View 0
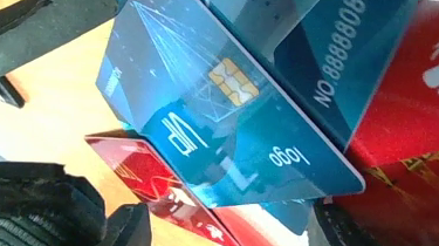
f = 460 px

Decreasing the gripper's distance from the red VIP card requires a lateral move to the left.
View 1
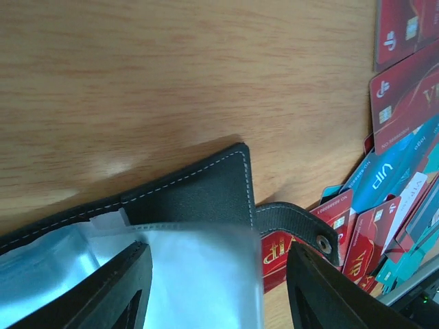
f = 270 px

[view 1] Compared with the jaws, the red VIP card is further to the right in the image.
